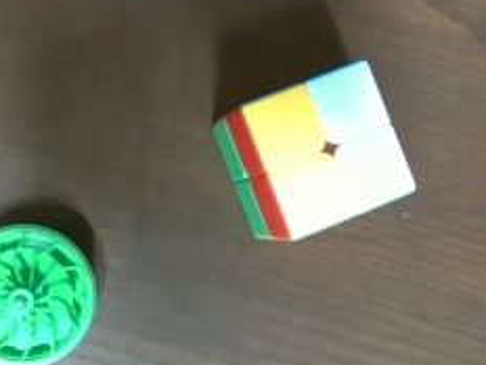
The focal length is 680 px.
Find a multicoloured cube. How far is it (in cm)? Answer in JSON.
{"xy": [311, 147], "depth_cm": 23.2}
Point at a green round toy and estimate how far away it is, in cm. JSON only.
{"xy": [21, 292], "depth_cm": 24.1}
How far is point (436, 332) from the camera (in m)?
0.288
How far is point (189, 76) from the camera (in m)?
0.280
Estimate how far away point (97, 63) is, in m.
0.276
